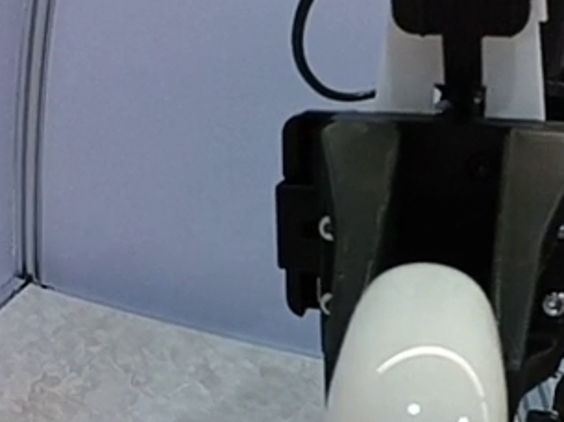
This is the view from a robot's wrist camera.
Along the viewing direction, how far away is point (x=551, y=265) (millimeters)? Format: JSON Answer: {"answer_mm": 152}
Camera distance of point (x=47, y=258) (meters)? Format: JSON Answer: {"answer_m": 0.94}
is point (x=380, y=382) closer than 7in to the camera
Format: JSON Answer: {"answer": true}
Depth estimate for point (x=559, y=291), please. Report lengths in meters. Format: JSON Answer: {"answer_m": 0.15}
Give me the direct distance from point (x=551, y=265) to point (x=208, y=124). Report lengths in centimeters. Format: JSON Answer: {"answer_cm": 70}
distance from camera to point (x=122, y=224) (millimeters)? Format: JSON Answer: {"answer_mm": 890}
